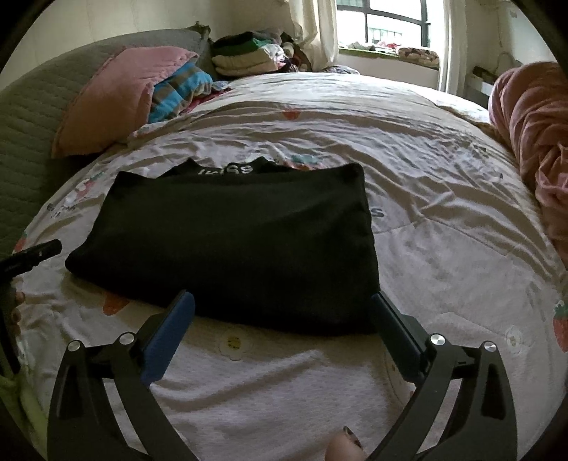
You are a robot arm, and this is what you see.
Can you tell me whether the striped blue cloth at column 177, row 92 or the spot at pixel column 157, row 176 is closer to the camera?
The spot at pixel column 157, row 176 is in front.

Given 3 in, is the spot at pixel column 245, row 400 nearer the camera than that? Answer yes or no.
no

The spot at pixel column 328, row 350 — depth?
147 mm.

